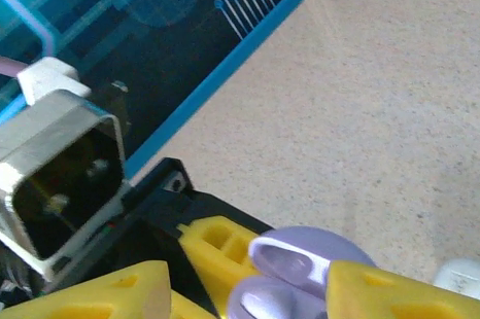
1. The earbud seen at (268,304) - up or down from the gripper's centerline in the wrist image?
down
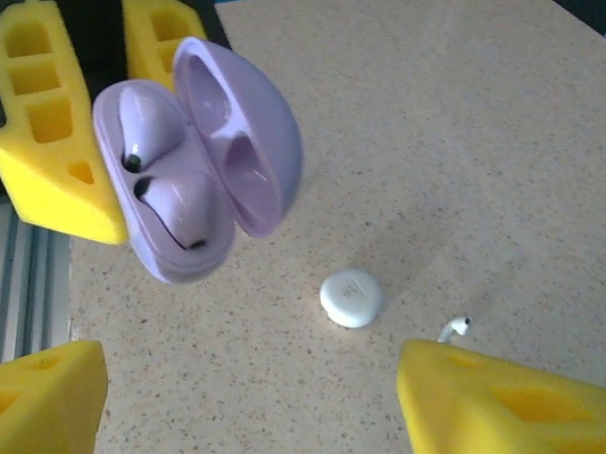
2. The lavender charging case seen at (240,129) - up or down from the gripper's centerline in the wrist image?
up
